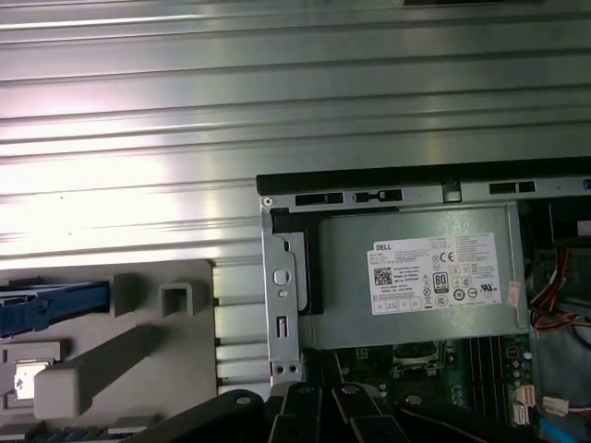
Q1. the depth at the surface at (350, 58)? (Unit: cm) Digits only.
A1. 38.4

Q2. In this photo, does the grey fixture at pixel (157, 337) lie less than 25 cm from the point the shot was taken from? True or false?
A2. False

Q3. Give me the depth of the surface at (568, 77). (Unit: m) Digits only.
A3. 0.388

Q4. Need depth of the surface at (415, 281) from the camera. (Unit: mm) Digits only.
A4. 214

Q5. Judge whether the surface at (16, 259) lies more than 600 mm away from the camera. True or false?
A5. False

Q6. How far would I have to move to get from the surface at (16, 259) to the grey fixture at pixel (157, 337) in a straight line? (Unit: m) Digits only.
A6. 0.165

